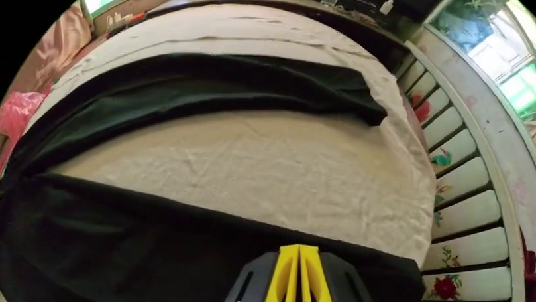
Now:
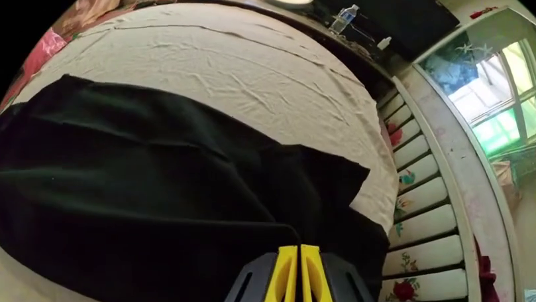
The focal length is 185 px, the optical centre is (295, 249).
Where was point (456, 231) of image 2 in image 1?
[501, 223]
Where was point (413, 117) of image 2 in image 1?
[438, 85]
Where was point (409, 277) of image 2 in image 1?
[450, 274]
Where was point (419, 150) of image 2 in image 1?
[452, 124]
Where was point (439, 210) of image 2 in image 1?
[481, 197]
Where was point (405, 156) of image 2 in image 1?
[436, 132]
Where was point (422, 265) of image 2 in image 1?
[464, 261]
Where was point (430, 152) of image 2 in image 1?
[465, 126]
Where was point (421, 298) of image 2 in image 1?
[463, 297]
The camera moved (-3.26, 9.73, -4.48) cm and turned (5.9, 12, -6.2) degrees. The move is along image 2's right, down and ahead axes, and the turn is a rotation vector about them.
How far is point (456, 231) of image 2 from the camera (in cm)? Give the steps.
Same point in image 1: (501, 223)
Lens distortion: too large to triangulate
Depth by eye: about 54.4 cm
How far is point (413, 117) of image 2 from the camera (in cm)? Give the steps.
Same point in image 1: (438, 85)
Lens distortion: too large to triangulate
Depth by eye: about 72.0 cm
